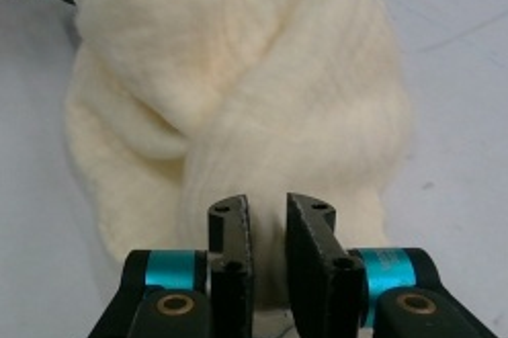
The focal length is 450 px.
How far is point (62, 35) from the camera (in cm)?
23.6
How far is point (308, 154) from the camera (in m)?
0.137
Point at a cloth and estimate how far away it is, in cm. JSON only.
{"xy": [248, 95], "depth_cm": 15.0}
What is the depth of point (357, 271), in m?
0.074
